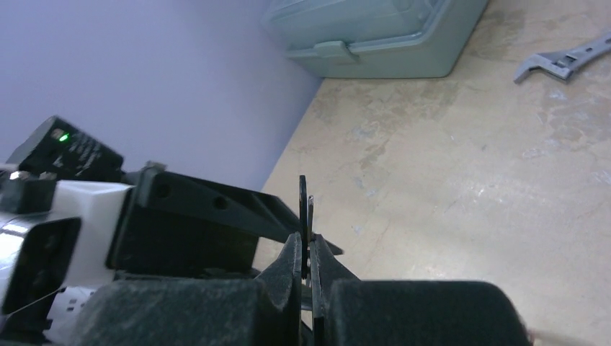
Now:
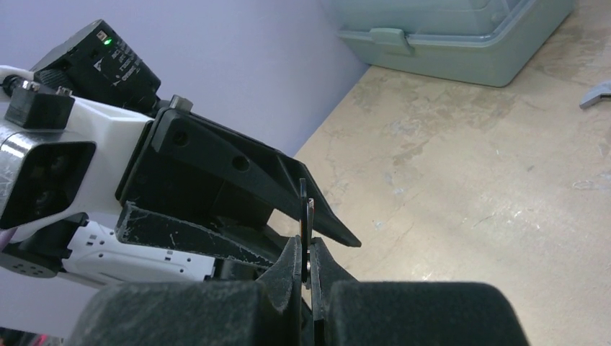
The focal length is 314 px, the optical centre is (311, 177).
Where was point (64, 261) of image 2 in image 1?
[46, 332]
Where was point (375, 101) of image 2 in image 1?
[334, 112]
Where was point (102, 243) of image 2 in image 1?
[83, 305]
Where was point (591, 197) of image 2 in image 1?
[541, 163]
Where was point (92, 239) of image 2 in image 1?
[72, 304]
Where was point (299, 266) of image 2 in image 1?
on the gripper
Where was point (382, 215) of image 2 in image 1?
[360, 219]
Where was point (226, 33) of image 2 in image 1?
[177, 74]
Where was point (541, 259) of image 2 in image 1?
[509, 230]
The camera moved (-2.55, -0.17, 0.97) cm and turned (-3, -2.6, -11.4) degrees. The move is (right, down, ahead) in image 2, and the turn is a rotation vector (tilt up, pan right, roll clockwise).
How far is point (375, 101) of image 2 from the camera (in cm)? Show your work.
Same point in image 1: (334, 112)
Lens distortion: small
With the camera's turn undone = (334, 112) rotated by (3, 2.6, 11.4) degrees = (363, 102)
Disparity in x = 363 - 375 = -12 px
Pixels from centre = 363 - 311 = 52 px
Depth = (focal length × move right - pixels from centre × move ahead) / disparity = (314 × (-2.55) - 52 × 0.97) / (-12) = (-800.7 - 50.44) / (-12) = -851.14 / (-12) = 70.9 cm
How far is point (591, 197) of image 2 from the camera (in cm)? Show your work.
Same point in image 1: (541, 163)
Lens distortion: small
With the camera's turn undone = (541, 163) rotated by (3, 2.6, 11.4) degrees = (563, 195)
Disparity in x = 563 - 591 = -28 px
Pixels from centre = 563 - 311 = 252 px
Depth = (focal length × move right - pixels from centre × move ahead) / disparity = (314 × (-2.55) - 252 × 0.97) / (-28) = (-800.7 - 244.44) / (-28) = -1045.14 / (-28) = 37.3 cm
